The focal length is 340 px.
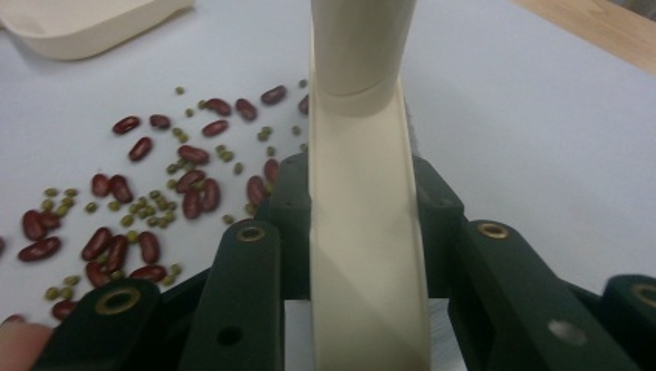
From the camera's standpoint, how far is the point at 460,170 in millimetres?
170

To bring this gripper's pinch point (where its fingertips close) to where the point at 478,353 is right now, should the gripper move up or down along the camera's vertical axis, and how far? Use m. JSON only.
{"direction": "down", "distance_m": 0.027}

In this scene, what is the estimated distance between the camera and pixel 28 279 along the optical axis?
14.0cm

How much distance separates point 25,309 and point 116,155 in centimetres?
7.7

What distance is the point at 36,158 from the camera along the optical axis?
0.172 metres

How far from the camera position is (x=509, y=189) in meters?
0.165

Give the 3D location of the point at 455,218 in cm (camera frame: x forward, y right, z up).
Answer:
(7.9, 3.0, -0.8)

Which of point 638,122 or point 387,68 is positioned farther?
point 638,122

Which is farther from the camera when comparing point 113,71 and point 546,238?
point 113,71

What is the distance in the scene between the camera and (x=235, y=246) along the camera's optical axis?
70 mm

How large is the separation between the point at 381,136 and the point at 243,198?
0.089 metres

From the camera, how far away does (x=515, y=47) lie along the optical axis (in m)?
0.222

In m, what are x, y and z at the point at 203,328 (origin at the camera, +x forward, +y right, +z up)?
(0.050, -0.019, -0.021)

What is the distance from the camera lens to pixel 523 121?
188 millimetres

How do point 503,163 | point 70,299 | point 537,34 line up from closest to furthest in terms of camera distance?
point 70,299 < point 503,163 < point 537,34

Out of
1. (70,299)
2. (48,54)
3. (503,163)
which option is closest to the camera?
(70,299)

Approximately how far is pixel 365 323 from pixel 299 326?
5.1cm

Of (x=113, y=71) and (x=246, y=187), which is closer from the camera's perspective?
(x=246, y=187)

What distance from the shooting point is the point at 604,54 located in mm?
219

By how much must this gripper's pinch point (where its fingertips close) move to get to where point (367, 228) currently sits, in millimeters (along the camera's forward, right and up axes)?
(-32, 1, -4)

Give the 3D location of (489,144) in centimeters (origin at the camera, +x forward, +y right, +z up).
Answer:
(17.9, 8.7, 2.2)

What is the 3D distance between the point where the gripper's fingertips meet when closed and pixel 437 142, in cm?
8.8

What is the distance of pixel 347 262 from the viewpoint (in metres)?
0.077

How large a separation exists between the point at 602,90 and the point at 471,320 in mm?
209

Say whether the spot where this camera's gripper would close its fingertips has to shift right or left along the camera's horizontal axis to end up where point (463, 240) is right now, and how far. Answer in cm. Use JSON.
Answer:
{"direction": "right", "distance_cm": 2.1}

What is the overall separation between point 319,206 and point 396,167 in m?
0.023
